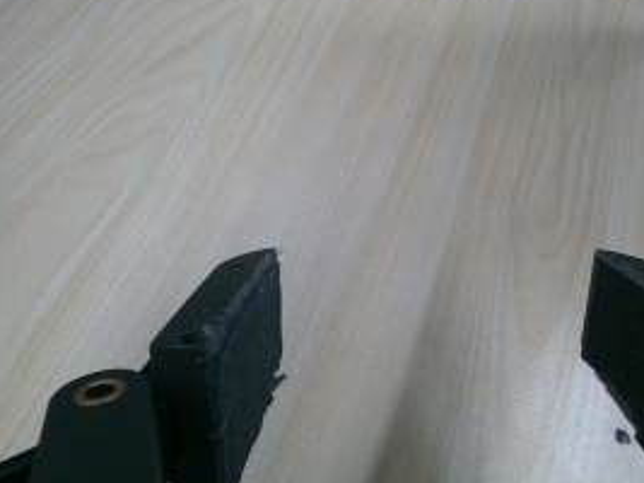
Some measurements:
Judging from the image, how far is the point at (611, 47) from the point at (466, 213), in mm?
142
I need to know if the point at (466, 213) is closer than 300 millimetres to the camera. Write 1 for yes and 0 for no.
1
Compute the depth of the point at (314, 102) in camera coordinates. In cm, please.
23.7
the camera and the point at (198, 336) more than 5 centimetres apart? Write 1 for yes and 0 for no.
1
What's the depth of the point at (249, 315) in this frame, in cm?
8.6
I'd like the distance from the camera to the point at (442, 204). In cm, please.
20.2
